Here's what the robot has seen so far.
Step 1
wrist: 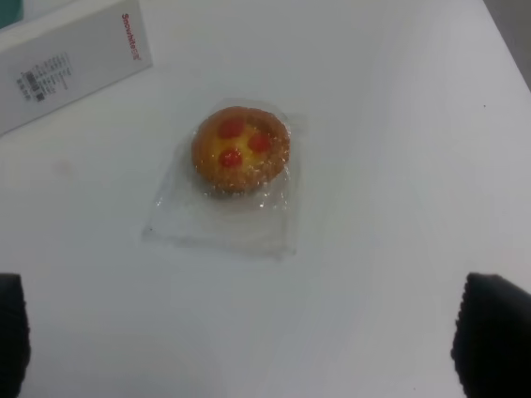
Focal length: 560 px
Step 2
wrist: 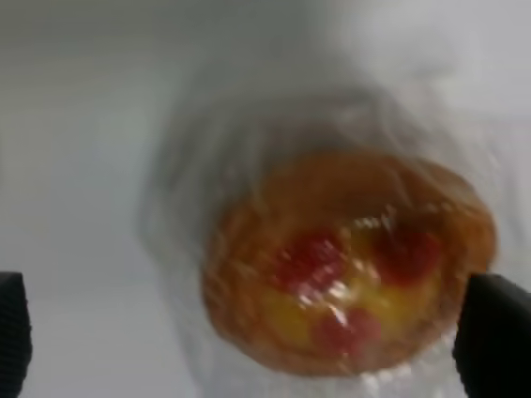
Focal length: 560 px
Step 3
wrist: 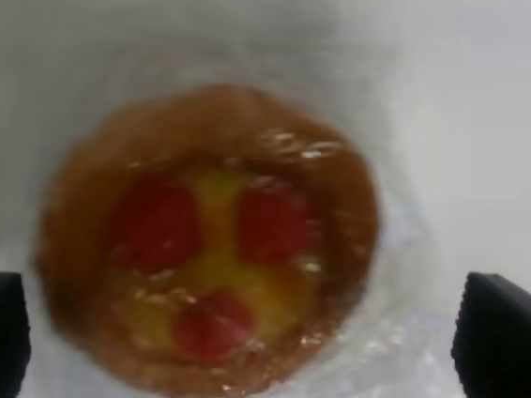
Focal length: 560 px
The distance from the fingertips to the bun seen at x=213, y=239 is 1.9 cm.
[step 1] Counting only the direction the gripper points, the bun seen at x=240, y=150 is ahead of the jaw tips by 29.2 cm.
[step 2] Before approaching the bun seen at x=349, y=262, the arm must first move 2.3 cm right and 0.6 cm up.
